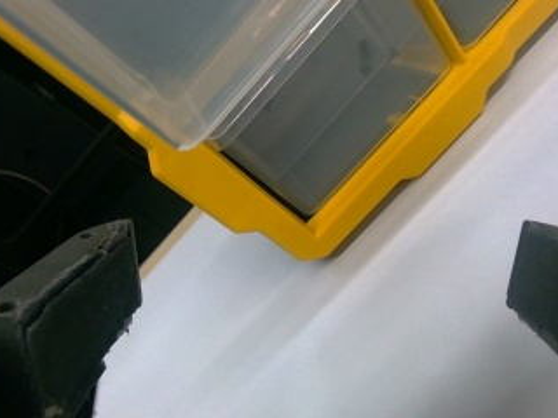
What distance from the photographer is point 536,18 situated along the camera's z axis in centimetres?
19.3

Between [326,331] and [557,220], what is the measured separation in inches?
4.54

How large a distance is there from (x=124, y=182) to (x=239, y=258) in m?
0.939

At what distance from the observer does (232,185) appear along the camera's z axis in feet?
0.585

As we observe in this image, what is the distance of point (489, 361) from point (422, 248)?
61mm

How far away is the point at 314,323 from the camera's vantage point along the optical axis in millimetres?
206

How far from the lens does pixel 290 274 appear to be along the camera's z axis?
245mm

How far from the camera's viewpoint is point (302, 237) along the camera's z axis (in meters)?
0.203

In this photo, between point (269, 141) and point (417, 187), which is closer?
point (269, 141)

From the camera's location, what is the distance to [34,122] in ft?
3.313

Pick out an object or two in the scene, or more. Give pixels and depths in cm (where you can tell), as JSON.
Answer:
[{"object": "organizer", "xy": [337, 166], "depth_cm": 20.4}, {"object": "clear drawer", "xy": [206, 60]}]

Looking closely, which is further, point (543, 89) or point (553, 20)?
point (553, 20)

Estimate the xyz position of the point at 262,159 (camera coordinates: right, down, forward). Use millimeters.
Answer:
(-8, -24, 187)

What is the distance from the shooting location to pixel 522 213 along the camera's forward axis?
15.6cm

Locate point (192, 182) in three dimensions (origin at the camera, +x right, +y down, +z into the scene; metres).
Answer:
(-0.039, -0.012, 0.171)

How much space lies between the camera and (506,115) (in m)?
0.190

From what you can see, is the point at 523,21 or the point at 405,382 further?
the point at 523,21

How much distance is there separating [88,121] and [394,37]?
105.9 cm
